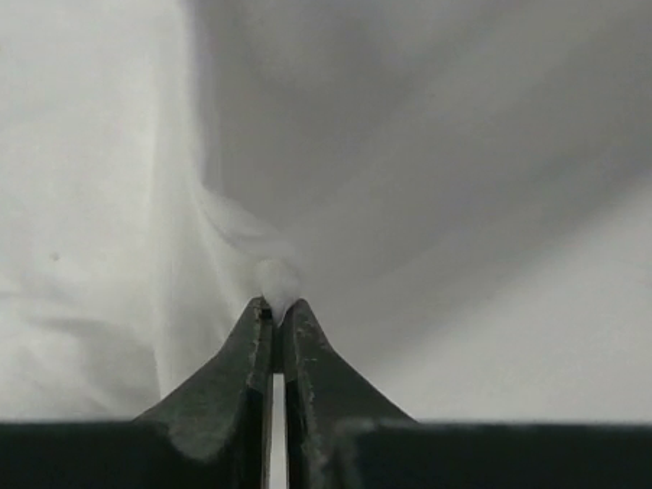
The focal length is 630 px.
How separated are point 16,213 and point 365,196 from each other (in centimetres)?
9.6

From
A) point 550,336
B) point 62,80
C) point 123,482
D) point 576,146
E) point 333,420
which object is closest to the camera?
point 123,482

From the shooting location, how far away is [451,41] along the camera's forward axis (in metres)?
0.153

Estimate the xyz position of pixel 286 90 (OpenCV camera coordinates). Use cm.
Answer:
(-1.0, -3.8, 15.3)

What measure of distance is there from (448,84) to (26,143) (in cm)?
10.9

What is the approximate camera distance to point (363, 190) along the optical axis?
0.559 ft

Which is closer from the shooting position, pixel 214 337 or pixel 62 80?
pixel 62 80

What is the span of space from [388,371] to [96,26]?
13.7 centimetres

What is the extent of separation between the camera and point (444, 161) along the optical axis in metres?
0.170

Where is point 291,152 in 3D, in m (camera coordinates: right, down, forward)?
(-0.009, -0.024, 0.162)

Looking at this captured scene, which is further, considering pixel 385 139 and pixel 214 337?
pixel 214 337

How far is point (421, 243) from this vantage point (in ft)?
0.601

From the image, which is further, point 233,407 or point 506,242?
point 506,242

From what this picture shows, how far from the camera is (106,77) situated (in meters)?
0.148

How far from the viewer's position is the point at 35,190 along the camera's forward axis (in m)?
0.163

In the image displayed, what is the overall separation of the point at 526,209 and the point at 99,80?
12.0 cm

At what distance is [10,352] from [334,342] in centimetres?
10.3

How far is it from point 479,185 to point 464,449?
0.149 m

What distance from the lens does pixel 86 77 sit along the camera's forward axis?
0.486ft

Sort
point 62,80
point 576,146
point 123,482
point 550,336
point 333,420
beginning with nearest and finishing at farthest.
point 123,482 < point 333,420 < point 62,80 < point 576,146 < point 550,336

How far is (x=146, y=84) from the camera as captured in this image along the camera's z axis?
0.149 metres

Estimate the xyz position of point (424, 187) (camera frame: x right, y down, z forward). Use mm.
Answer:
(26, -16, 173)

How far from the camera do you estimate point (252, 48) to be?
147mm
